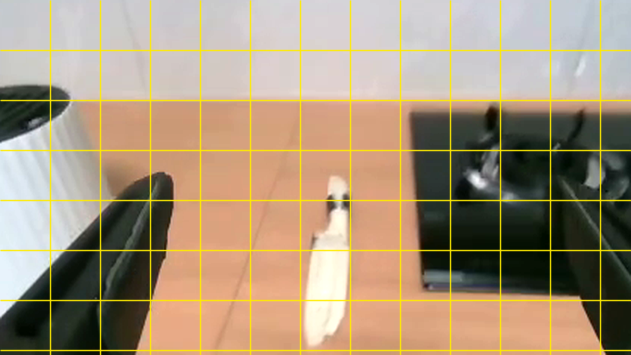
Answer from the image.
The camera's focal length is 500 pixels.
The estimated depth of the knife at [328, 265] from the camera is 52 cm.
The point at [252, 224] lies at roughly 60 cm from the camera.
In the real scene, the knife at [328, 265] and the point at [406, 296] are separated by 9 cm, point to point.
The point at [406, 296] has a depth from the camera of 49 cm.
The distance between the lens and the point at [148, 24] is 91 cm.
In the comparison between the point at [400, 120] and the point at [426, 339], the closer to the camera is the point at [426, 339].
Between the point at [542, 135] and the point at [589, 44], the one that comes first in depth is the point at [542, 135].
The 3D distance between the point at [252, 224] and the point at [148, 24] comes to 51 cm.
